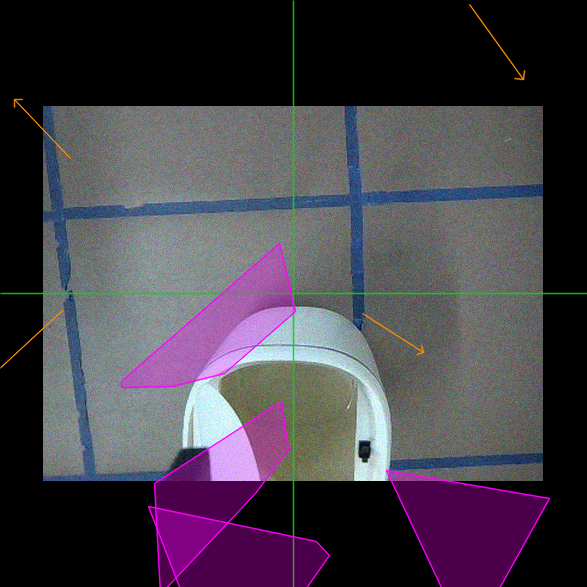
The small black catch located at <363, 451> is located twenty centimetres from the end effector's fingertips.
